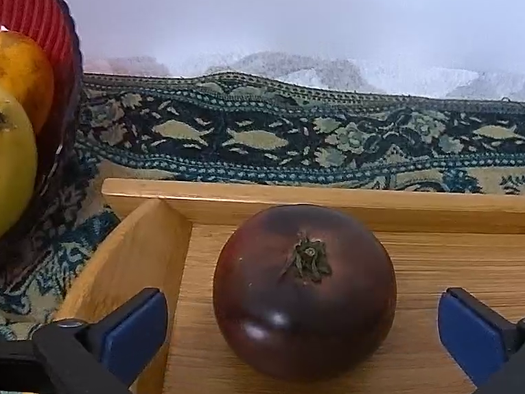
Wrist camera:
If the robot picked up the dark purple round fruit near [304, 290], which horizontal direction would it need to carry it to reach the wooden tray near [514, 250]?
a) left
b) right
b) right
Is the dark purple round fruit near [304, 290] less broad than 10 centimetres?
a) No
b) Yes
b) Yes
